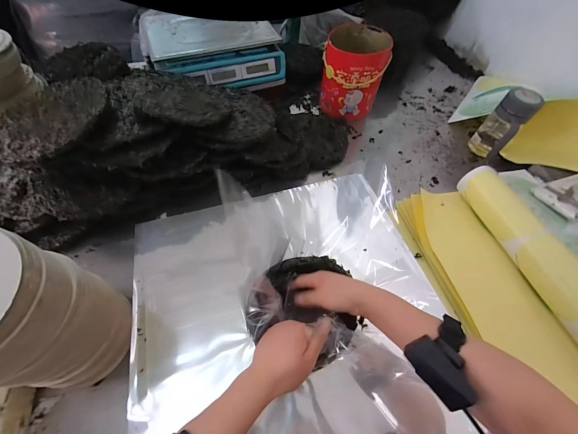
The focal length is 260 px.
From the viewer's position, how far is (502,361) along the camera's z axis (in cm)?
28.6

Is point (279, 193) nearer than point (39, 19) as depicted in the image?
Yes

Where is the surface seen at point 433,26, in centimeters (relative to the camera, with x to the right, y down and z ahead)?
(60.2, -79.0, 108.3)

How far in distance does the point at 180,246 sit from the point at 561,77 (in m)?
1.133

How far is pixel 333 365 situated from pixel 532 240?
1.488 ft

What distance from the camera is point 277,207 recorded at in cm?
60.0

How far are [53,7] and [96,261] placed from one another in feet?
7.476

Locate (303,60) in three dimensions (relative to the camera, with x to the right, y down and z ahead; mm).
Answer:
(50, -534, 891)

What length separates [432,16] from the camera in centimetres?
106.2

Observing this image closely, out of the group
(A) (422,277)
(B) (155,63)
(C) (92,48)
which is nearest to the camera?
(A) (422,277)

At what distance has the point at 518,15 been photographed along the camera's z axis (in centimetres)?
84.6

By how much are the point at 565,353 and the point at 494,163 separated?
1.540 ft

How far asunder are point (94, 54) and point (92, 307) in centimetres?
76.0

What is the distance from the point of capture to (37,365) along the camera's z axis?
0.299 m

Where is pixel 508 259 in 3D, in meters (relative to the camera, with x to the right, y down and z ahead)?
(0.466, 0.090, 0.553)

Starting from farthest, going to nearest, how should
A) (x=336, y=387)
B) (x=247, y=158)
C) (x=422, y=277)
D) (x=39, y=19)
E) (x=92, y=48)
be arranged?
(x=39, y=19)
(x=92, y=48)
(x=247, y=158)
(x=422, y=277)
(x=336, y=387)

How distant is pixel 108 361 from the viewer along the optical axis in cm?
40.5

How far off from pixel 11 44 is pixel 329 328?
35.51 inches

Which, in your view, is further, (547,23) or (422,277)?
(547,23)

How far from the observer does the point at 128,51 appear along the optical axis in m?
1.728

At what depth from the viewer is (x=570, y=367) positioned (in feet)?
1.575

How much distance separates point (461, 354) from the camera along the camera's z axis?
29.5 centimetres

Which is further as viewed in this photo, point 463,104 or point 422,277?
point 463,104
